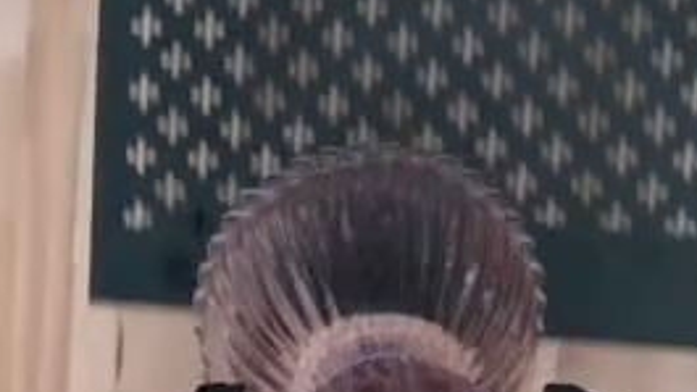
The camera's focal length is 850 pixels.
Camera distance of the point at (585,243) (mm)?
213 mm.
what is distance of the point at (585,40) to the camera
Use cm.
21.3 cm.
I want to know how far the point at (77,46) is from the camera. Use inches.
14.0 in.
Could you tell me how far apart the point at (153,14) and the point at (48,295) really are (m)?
0.186 m.
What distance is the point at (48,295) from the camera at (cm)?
36.0 cm.
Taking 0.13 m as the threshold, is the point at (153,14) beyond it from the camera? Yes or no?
Yes.
